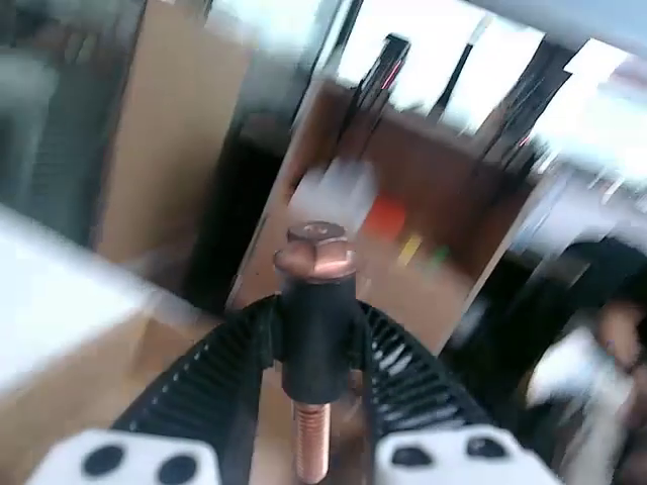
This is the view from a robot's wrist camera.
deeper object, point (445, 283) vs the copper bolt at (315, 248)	Point (445, 283).
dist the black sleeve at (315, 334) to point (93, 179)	1.10 m.
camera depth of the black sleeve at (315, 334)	0.12 m.
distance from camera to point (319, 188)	1.13 m.
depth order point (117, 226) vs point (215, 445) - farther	Point (117, 226).
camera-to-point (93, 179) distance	1.06 m.
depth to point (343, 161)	1.24 m.
